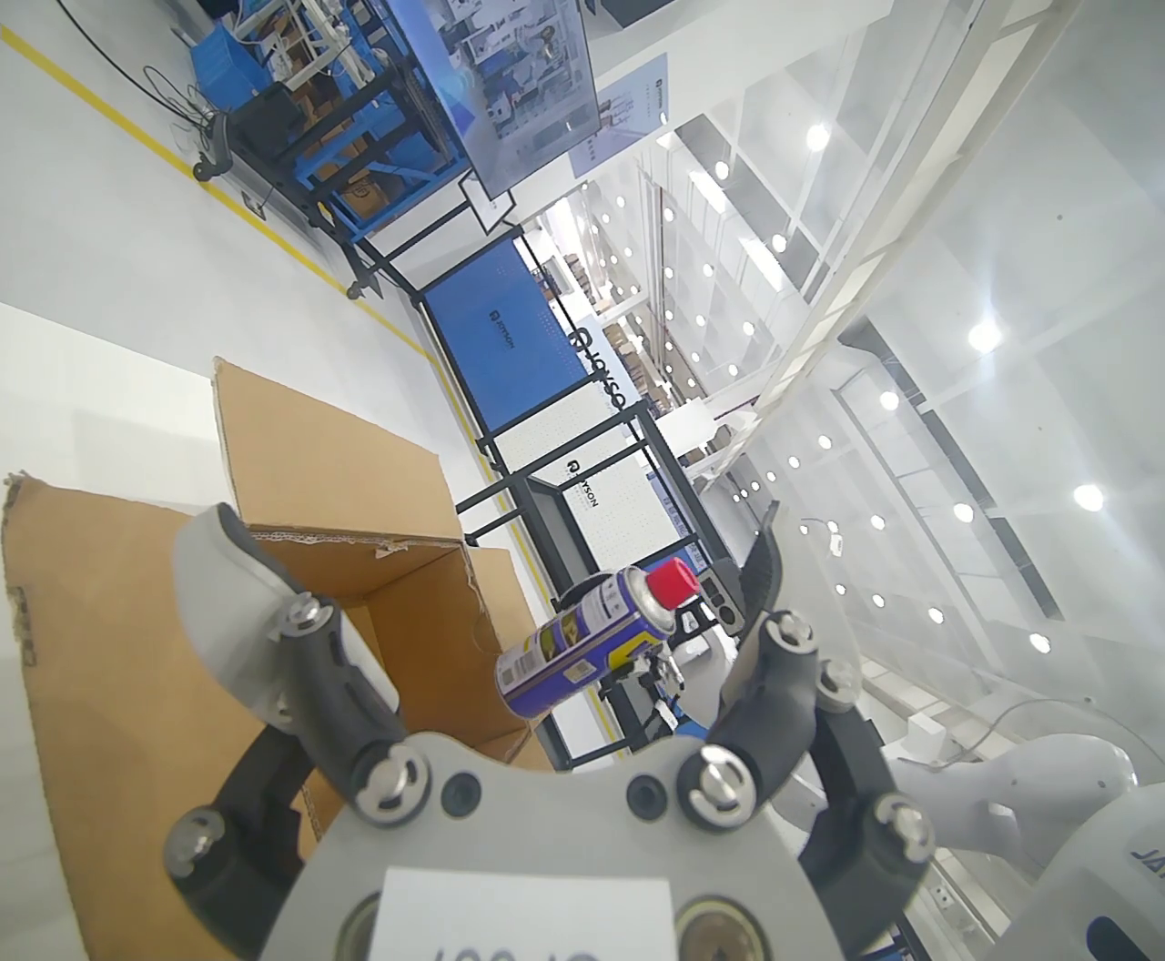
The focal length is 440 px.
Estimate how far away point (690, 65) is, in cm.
295.6
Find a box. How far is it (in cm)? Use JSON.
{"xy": [126, 653], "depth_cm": 15.6}
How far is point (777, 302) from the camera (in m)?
4.950
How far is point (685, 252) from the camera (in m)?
5.249
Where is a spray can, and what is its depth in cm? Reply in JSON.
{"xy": [595, 642], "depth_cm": 34.1}
